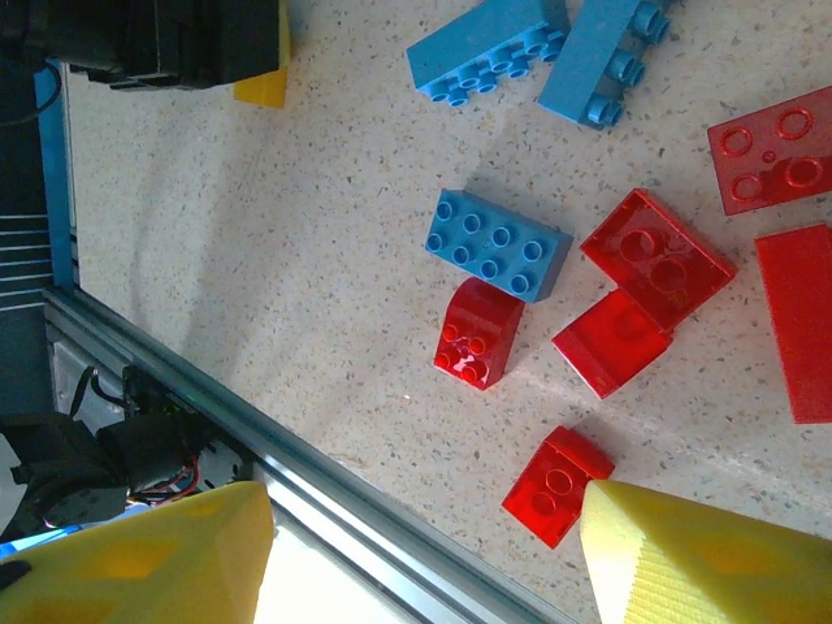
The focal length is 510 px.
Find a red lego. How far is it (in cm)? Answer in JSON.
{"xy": [772, 152], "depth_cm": 16.6}
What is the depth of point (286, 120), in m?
0.323
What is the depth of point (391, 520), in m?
0.346
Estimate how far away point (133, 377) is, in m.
0.507
